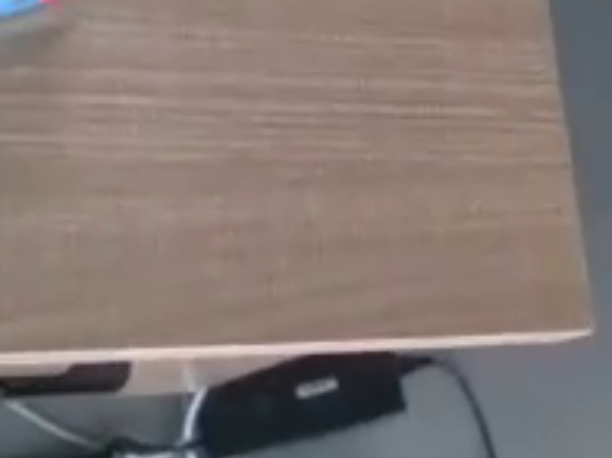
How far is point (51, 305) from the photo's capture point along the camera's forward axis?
304 millimetres

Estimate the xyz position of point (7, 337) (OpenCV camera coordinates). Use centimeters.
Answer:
(-8.6, 3.1, 29.9)

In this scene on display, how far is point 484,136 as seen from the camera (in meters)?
0.353

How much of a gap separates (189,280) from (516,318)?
108 mm

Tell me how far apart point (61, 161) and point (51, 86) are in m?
0.025

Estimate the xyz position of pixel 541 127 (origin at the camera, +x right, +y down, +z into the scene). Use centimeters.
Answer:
(8.2, -3.7, 36.0)

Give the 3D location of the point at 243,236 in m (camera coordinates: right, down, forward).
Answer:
(-0.020, 0.002, 0.322)

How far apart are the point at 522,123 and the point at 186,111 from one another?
0.118 meters

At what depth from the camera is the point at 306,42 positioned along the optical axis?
1.122 feet

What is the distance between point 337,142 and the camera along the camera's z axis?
1.105 ft

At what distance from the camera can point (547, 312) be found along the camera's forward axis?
346 mm

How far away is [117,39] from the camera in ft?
1.067

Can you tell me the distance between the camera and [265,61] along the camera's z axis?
1.106 ft

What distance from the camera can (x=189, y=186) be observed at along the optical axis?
0.322 m

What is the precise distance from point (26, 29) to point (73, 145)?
40mm

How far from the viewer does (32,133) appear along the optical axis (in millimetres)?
313
